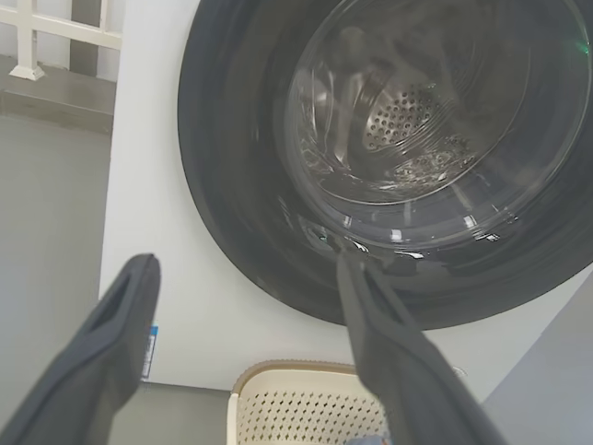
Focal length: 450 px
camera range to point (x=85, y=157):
96cm
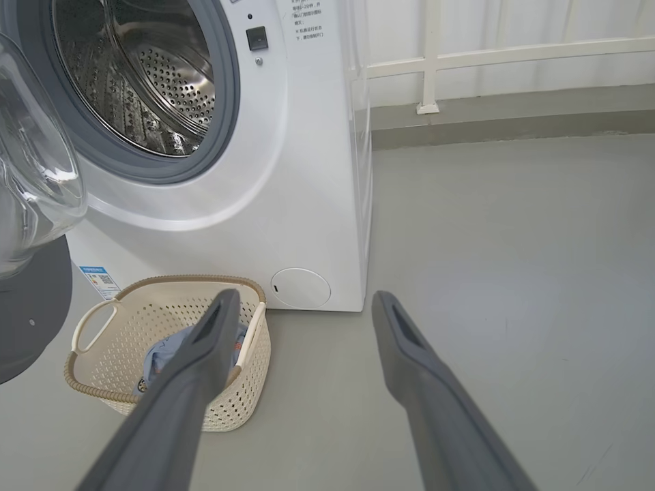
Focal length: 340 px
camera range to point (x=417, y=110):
108cm
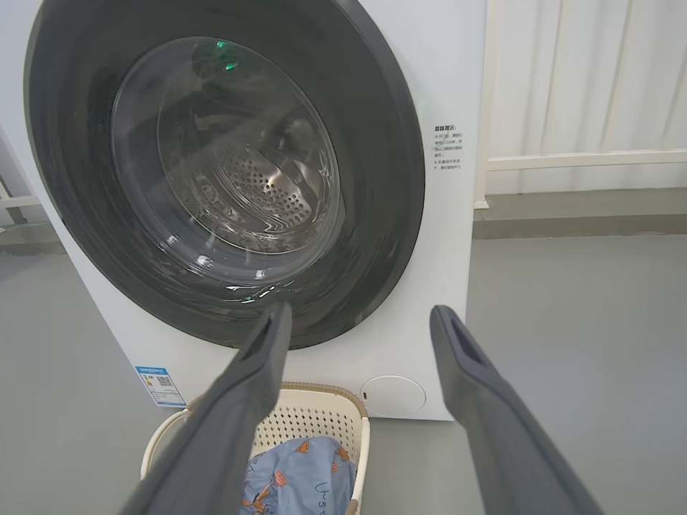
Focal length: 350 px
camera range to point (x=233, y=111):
42cm
